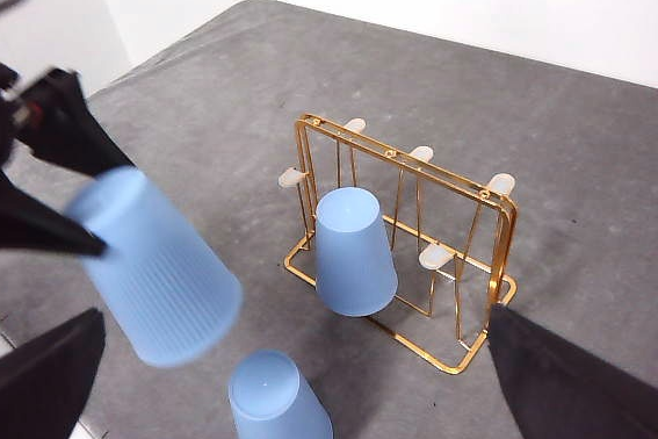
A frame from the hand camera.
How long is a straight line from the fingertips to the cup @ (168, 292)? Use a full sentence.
Distance from the claw tips to the cup @ (168, 292) is estimated at 17.7 cm.

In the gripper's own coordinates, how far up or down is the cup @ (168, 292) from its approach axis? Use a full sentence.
For the arm to point straight at the cup @ (168, 292), its up/down shift in the gripper's own frame is 7.8 cm down.

